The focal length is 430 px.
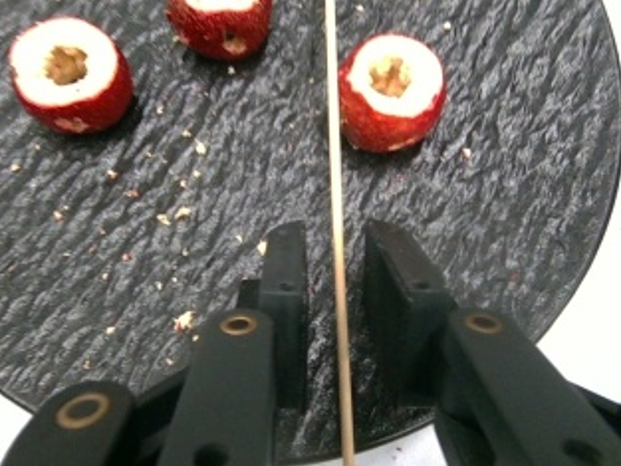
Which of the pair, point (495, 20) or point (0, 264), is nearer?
point (0, 264)

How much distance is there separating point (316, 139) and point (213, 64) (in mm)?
40

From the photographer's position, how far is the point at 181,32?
0.394 ft

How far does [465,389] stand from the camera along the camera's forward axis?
0.204 ft

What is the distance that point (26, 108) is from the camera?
0.108 m

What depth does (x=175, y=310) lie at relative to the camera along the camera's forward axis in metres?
0.111

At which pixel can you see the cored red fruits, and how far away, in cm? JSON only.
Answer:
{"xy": [391, 90], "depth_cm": 11.4}

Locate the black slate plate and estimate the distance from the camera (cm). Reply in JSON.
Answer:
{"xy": [508, 221], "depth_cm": 12.0}

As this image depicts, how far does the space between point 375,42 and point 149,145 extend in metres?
0.070

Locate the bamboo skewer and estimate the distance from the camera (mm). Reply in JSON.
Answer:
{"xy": [332, 143], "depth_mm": 127}

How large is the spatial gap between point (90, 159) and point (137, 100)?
2.3 centimetres

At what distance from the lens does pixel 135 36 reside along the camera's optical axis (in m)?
0.130

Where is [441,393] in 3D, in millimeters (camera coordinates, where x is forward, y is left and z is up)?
(72, -22, -27)

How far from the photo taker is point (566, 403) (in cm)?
5.3

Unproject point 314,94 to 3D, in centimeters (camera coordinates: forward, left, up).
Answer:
(13.2, -0.1, 4.3)

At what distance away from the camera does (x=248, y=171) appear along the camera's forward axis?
12.5cm

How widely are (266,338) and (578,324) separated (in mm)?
110

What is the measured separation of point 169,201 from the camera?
12.1 cm
